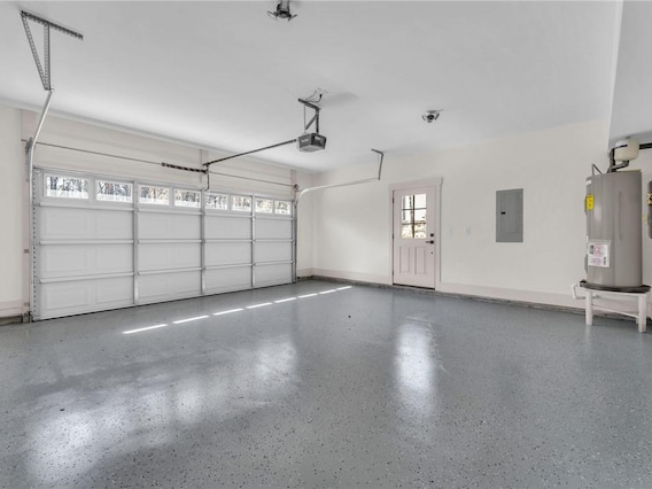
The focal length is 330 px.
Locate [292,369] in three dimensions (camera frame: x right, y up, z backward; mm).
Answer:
(-287, -1034, -2729)

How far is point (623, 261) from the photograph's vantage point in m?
3.91

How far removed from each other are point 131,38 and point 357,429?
3.41 metres

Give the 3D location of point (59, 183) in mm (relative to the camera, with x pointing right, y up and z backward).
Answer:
(-3737, 860, -4479)

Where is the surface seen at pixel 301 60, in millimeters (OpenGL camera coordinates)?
(-234, 1704, -3036)

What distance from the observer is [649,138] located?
160 inches

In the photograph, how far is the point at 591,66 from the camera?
315 centimetres

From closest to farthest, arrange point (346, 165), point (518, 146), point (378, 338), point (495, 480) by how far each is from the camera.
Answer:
point (495, 480) < point (378, 338) < point (518, 146) < point (346, 165)

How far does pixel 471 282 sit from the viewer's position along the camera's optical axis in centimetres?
588

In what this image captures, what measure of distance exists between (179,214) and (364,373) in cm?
458

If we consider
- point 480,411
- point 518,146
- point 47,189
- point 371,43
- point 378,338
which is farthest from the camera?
point 518,146

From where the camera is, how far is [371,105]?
4.12m

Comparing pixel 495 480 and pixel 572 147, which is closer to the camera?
pixel 495 480

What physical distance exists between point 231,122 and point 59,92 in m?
1.98

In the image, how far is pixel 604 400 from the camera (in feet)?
7.39

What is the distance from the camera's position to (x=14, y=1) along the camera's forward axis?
2.27 m

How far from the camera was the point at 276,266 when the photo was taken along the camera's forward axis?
7.58 metres

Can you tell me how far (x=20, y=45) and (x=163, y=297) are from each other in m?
3.85

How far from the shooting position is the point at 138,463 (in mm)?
1558

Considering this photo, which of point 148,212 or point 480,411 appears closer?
point 480,411

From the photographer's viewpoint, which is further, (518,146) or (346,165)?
(346,165)

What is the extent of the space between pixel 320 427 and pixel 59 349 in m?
2.90

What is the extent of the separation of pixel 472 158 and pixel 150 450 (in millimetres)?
5990
